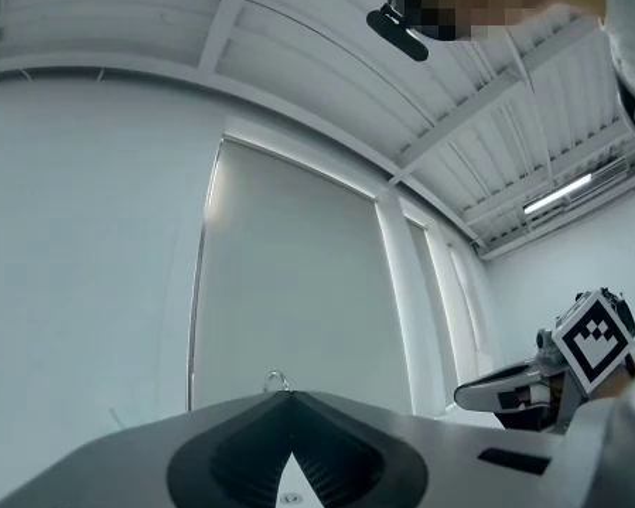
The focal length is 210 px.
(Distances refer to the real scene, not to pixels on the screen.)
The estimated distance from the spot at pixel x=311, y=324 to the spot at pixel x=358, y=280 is 0.55 m.
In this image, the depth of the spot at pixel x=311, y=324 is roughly 1.13 m.
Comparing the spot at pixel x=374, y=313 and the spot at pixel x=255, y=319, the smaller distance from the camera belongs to the spot at pixel x=255, y=319.
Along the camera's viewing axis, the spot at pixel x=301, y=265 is 1.28 m out.
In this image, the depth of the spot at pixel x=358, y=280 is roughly 1.52 m.
